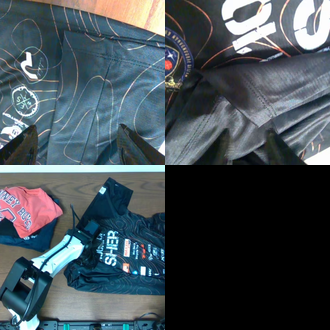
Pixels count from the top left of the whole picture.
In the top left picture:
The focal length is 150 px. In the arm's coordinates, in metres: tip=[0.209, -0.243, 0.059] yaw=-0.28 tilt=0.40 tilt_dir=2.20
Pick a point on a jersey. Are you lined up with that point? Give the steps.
Jersey: at (115, 87)
Where the gripper would land: (97, 102)
Gap right in the image ≈ 0.018 m
Gap up in the image ≈ 0.019 m
Image right, in the arm's axes = (cos(yaw), sin(yaw)) = (cos(-0.28), sin(-0.28)) = (0.961, -0.276)
Image up, in the arm's axes = (-sin(yaw), cos(yaw)) = (0.276, 0.961)
Move = gap right · image right + gap up · image up = 0.018 · (0.961, -0.276) + 0.019 · (0.276, 0.961) = (0.023, 0.013) m
New position = tip + move = (0.209, -0.243) + (0.023, 0.013) = (0.232, -0.230) m
Length of the move = √(0.023² + 0.013²) = 0.026 m
Lined up (within 0.02 m)? 0.026 ≥ 0.02, so no
